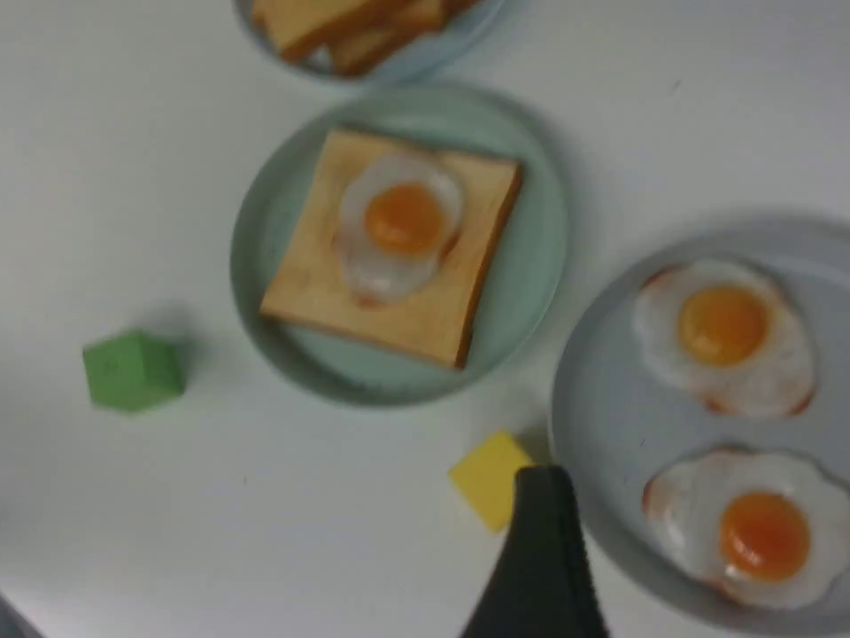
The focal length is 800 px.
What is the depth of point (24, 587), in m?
0.458
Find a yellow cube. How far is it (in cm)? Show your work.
Position in the image: (484, 472)
Edge pixels: (469, 504), (529, 457)
Size in pixels = sqrt((529 - 469)^2 + (504 - 457)^2) = 76 px
True size ≈ 3.5 cm
Depth = focal length * true size / size in pixels = 800 * 3.5 / 76 = 36.8 cm
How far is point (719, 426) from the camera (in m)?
0.377
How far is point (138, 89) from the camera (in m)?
0.531
